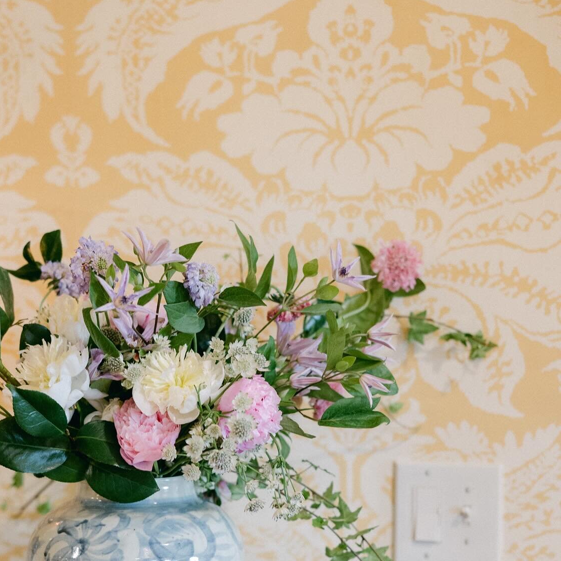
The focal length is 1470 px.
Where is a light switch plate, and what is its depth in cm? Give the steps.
Position in the image: (448, 515)
Opposite edges: (395, 493), (502, 538)
Span in the image = sqrt((502 - 395)**2 + (538 - 493)**2) = 116 px
Real span ~ 13.4 cm
Depth = focal length * real span / span in the image = 1470 * 13.4 / 116 = 169.8 cm
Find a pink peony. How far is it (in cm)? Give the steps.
Position in the image: (256, 410)
Opposite edges: (247, 379), (258, 446)
Span in the image = sqrt((258 - 247)**2 + (446 - 379)**2) = 68 px
Real span ~ 6.4 cm
Depth = focal length * real span / span in the image = 1470 * 6.4 / 68 = 138.4 cm
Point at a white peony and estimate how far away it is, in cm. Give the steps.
Position in the image: (177, 384)
Opposite edges: (132, 395), (224, 372)
Span in the image = sqrt((224 - 132)**2 + (395 - 372)**2) = 95 px
Real span ~ 8.8 cm
Depth = focal length * real span / span in the image = 1470 * 8.8 / 95 = 136.2 cm
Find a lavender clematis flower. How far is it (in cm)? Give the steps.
Position in the image: (122, 304)
Opposite edges: (125, 267), (130, 342)
Span in the image = sqrt((130 - 125)**2 + (342 - 267)**2) = 75 px
Real span ~ 7.1 cm
Depth = focal length * real span / span in the image = 1470 * 7.1 / 75 = 139.2 cm
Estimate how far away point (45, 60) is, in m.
1.85
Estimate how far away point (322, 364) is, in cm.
144.8
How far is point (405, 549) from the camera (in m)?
1.73
